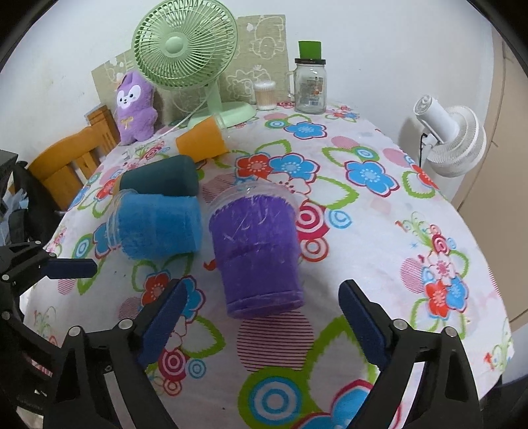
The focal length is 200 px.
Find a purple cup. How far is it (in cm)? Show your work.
Location: (251, 221)
Edges: (215, 258), (298, 241)
Apparent size = sqrt((298 - 215)**2 + (258 - 241)**2) = 85 px
Physical size ~ 5.8 cm
Distance from the camera = focal length * physical size / apparent size = 200 * 5.8 / 85 = 13.6 cm
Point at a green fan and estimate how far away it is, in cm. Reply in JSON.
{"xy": [185, 58], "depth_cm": 25.2}
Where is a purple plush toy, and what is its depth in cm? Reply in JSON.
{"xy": [136, 114], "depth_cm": 40.0}
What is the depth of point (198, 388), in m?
0.111
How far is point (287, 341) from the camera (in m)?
0.134
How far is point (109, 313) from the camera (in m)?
0.152
